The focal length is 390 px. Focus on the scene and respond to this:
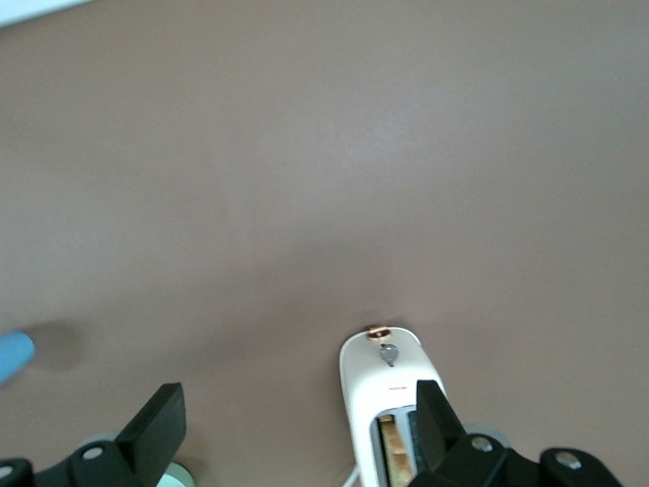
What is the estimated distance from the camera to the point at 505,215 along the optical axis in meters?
0.55

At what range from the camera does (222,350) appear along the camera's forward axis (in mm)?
588

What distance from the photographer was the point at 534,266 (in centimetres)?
55.9

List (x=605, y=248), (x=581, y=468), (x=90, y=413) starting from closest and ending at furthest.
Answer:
1. (x=581, y=468)
2. (x=605, y=248)
3. (x=90, y=413)

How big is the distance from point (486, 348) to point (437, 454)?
1.665 ft

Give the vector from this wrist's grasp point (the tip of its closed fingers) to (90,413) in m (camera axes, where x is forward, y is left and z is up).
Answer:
(0.444, 0.359, -0.204)

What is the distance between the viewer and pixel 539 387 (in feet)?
1.92

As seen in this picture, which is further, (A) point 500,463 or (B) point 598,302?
(B) point 598,302

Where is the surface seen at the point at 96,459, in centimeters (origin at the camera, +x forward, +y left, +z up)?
(10.1, 6.0, -5.6)

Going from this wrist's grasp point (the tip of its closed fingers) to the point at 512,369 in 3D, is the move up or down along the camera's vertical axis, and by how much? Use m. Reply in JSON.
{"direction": "down", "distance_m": 0.126}

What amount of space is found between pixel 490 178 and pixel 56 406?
2.420ft

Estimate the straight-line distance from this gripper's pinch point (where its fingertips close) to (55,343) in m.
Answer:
0.59

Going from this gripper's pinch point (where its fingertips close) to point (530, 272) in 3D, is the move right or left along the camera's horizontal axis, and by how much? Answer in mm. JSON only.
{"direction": "right", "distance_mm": 303}

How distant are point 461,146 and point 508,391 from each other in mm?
368

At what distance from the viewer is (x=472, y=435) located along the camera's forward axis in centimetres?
10.8

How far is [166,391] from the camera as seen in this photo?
0.14 m

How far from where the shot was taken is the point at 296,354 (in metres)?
0.59

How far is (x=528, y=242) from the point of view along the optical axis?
554 mm

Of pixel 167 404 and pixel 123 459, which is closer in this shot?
pixel 123 459

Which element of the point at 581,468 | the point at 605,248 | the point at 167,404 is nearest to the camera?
the point at 581,468

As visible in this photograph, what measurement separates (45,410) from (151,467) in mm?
651

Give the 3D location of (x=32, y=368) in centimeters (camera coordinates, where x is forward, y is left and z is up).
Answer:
(59.6, 45.1, -19.0)

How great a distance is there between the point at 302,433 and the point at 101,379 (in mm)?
321

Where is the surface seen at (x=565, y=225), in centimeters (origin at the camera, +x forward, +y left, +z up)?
(55.1, -33.7, 2.7)

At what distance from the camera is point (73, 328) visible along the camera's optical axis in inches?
23.12

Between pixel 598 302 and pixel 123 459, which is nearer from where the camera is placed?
pixel 123 459

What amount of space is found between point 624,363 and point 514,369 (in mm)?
165
